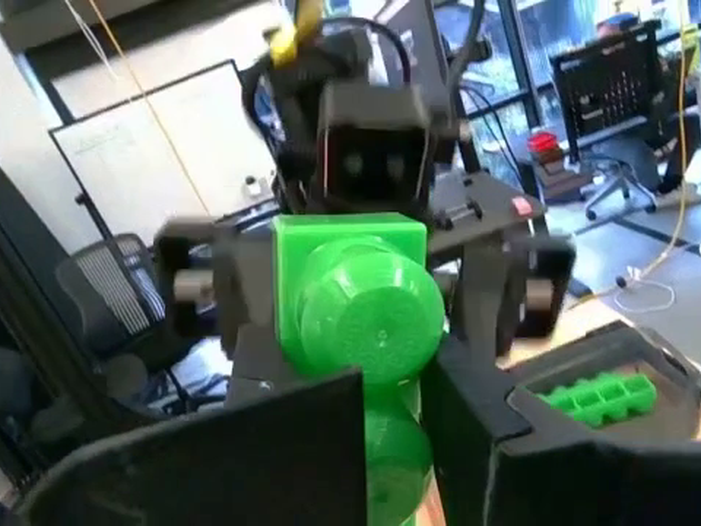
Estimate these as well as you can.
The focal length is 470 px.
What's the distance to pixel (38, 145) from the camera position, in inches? Its depth is about 118.8 inches.
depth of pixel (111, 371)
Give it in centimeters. Maybe 224.0 centimeters.
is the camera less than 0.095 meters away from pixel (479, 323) nope
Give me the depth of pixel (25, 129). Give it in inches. It's 117.8 inches away.
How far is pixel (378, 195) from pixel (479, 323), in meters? They're about 0.080 meters apart.
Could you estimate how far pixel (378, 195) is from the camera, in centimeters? It's roughly 22.1 centimeters from the lens.
